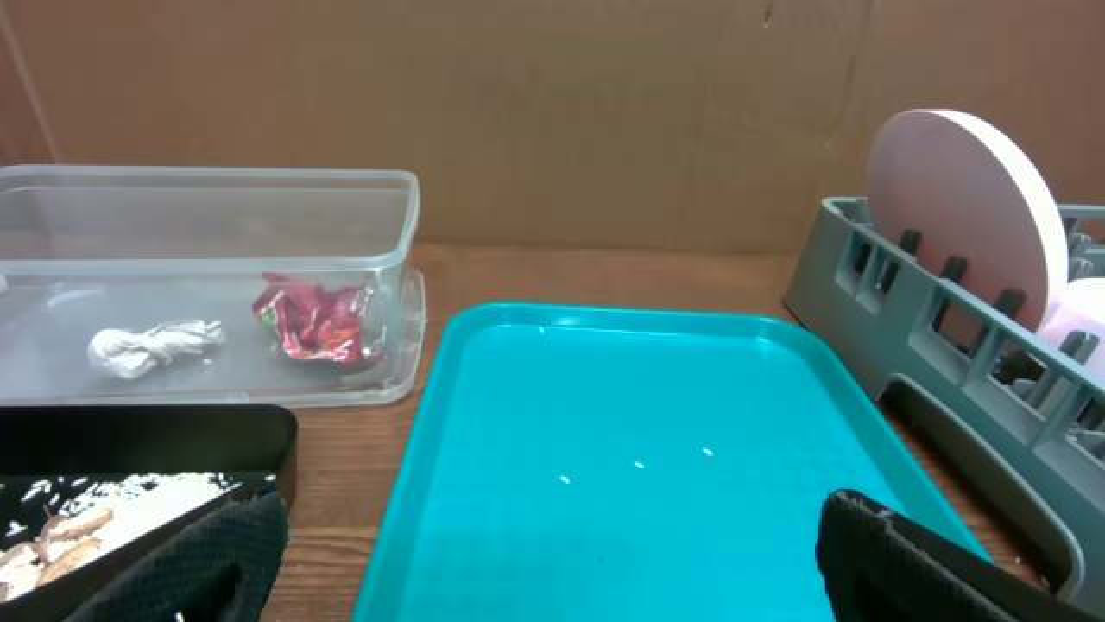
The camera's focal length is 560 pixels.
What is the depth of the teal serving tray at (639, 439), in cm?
33.0
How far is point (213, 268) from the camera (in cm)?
30.9
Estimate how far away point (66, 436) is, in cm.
29.5
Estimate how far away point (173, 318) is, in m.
0.33
